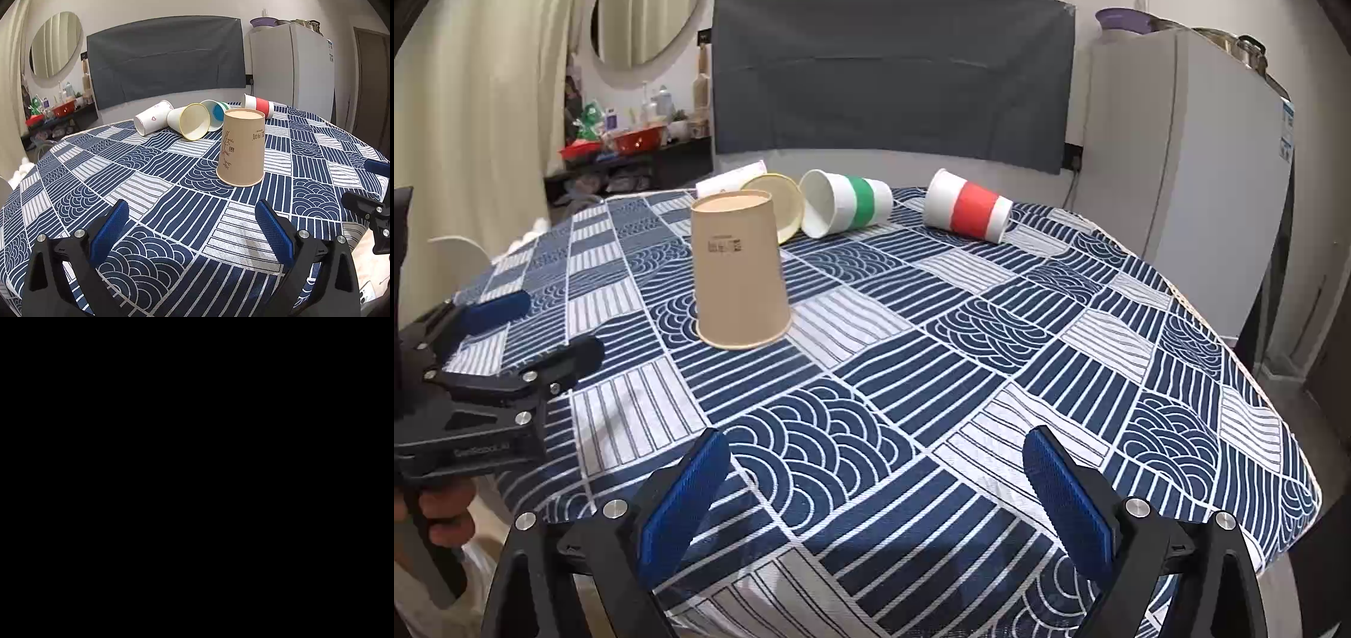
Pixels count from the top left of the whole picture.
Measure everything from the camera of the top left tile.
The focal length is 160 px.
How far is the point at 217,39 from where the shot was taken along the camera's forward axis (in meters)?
0.90

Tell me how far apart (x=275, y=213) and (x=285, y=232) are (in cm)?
1.9

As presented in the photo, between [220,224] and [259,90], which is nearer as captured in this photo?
[220,224]

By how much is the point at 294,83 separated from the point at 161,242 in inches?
38.54

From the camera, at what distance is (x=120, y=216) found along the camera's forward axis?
0.310 ft

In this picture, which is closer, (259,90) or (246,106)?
(246,106)

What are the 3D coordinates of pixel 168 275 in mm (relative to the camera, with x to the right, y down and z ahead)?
(-21, 97, 102)

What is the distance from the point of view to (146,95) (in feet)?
3.32

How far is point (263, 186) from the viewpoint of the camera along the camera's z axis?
7.40 inches

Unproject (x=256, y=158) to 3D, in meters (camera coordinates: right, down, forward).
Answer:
(0.074, 0.000, 0.180)

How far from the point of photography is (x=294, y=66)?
0.64 meters

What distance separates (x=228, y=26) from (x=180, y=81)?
607mm

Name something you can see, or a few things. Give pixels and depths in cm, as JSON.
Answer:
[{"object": "brown cup", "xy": [241, 148], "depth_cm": 17.4}, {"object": "bench", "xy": [64, 173], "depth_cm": 24.4}]

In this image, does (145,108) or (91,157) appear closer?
(91,157)

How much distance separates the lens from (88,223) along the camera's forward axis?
147 millimetres

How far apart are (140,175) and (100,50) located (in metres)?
1.11

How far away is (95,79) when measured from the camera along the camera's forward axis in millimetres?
855

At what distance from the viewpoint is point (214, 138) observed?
326 mm
